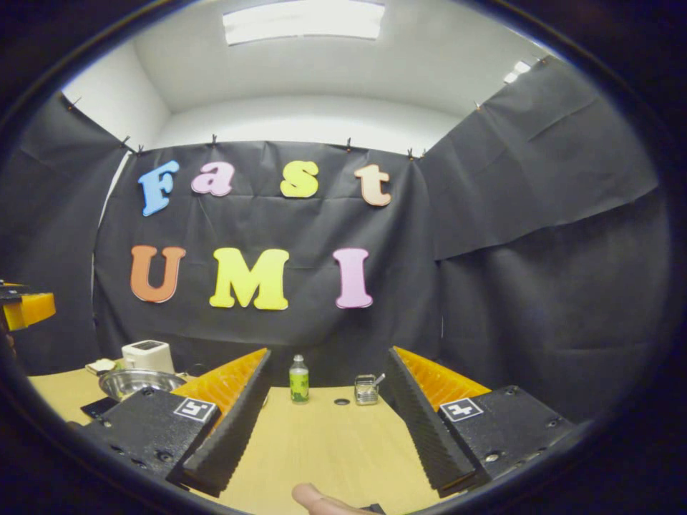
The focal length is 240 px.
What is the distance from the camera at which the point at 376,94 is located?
6.062 ft

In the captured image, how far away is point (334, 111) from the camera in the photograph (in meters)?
1.668

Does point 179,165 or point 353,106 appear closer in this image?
point 179,165

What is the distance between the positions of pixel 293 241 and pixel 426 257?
0.670 metres

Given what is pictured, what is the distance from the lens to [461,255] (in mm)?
925

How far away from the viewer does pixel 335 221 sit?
44.53 inches

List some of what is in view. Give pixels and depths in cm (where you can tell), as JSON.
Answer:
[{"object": "cooktop", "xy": [98, 408]}, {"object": "wooden table", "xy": [325, 443]}, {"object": "green bottle", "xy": [298, 379], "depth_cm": 63.3}, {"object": "pot", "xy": [139, 381]}, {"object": "small wire basket", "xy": [365, 390]}]

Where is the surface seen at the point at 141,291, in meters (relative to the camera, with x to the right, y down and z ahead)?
(-0.944, 0.176, 0.756)

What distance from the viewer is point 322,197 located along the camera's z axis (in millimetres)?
1192

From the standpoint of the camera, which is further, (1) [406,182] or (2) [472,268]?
(1) [406,182]

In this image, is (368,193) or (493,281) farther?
(368,193)

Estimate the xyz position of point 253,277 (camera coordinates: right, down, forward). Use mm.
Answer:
(-411, 102, 997)

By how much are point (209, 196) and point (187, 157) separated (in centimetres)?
37.0

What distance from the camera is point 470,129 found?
79.6 cm

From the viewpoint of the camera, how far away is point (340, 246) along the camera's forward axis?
3.629 feet

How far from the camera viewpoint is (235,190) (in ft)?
3.577

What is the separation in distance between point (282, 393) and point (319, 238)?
2.631 ft

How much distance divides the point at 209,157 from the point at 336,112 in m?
1.237
